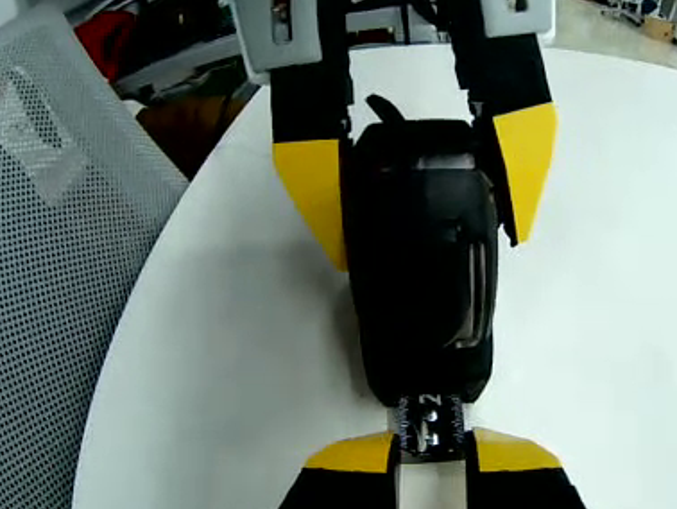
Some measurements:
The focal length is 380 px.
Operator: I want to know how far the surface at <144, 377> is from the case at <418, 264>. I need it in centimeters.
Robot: About 15.5 cm.
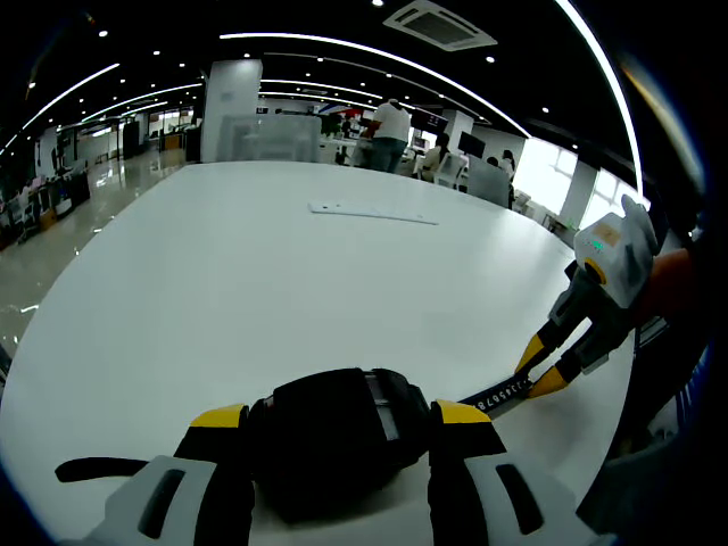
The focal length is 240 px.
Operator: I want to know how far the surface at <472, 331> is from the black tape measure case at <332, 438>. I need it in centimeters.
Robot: About 23.5 cm.
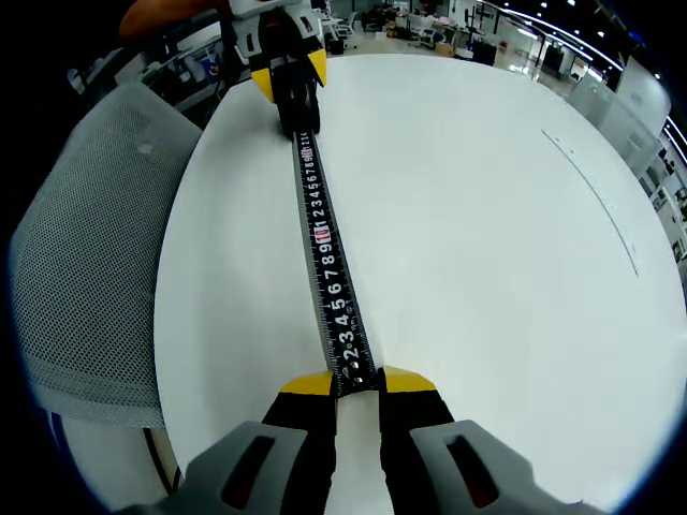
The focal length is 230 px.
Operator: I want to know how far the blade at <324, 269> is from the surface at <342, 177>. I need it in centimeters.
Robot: About 9.7 cm.
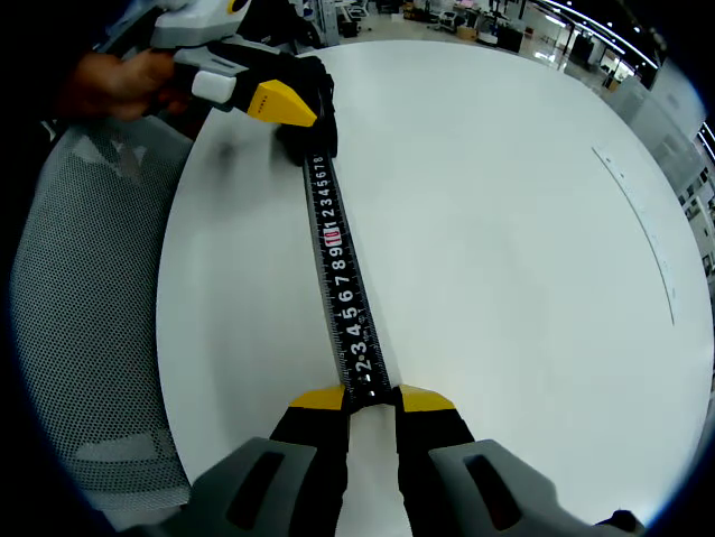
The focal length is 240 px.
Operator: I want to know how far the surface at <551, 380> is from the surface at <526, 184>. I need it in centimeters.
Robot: About 17.0 cm.
